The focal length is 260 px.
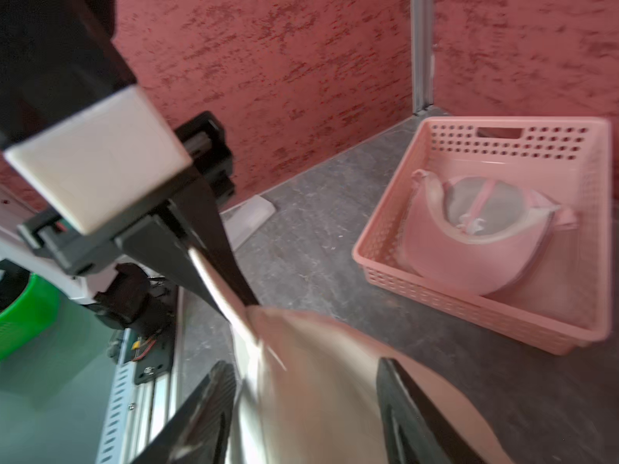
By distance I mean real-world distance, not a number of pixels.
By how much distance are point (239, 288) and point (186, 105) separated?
0.566 m

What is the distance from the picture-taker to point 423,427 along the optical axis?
6.9 centimetres

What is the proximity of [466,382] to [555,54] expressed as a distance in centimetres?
47.0

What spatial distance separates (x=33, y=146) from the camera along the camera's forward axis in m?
0.050

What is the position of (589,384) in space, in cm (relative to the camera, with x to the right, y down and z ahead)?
(29.4, 15.0, 28.5)

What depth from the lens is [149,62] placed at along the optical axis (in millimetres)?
499

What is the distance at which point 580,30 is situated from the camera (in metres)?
0.364

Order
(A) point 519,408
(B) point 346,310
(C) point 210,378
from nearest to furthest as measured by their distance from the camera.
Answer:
(C) point 210,378 → (A) point 519,408 → (B) point 346,310

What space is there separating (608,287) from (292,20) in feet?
2.059

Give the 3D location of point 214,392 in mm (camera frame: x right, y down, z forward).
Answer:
(-29, 46, 79)

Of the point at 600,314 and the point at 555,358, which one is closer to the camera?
the point at 600,314

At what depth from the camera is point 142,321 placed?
1.469ft

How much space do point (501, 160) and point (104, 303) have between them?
0.703 m

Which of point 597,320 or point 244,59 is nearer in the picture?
point 597,320

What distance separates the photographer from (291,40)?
55.5cm

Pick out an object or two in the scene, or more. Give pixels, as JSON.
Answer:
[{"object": "pink basket", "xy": [459, 309]}]

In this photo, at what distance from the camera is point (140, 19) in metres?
0.458

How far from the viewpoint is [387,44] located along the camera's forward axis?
0.623 meters
